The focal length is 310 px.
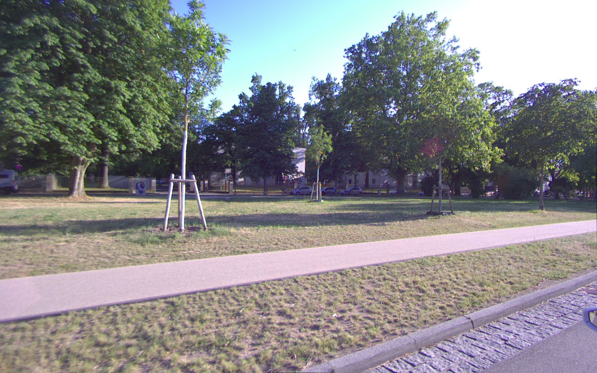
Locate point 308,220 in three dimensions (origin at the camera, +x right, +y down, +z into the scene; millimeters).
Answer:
(259, 1065, 10783)

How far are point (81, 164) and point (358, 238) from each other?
1958 centimetres

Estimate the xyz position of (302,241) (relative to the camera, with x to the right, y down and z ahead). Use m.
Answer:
(0.03, 1.19, 7.14)

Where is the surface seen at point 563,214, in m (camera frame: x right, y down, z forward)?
(13.40, 1.26, 15.64)

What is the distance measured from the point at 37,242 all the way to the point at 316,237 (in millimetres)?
5683

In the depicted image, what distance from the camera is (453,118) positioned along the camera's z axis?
13104mm

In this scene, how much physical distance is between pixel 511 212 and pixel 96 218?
17718 millimetres

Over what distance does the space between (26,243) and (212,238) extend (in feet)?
10.8

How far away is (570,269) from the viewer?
5.86 meters

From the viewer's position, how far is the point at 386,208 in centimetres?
1669

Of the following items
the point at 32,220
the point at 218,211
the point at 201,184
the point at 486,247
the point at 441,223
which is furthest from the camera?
the point at 201,184

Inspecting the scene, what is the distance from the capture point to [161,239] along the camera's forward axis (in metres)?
6.44

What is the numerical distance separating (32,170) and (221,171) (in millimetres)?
24890

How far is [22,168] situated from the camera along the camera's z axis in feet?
110

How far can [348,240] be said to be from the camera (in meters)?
7.67

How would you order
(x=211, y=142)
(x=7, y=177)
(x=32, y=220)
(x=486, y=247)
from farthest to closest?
1. (x=211, y=142)
2. (x=7, y=177)
3. (x=32, y=220)
4. (x=486, y=247)

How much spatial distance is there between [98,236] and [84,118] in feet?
39.0

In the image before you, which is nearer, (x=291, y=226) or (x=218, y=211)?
(x=291, y=226)

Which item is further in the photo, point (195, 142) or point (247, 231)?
point (195, 142)

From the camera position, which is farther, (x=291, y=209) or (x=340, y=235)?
(x=291, y=209)

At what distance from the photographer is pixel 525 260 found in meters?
6.46

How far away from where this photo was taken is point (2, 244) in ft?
18.1

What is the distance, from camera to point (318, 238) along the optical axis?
753 centimetres
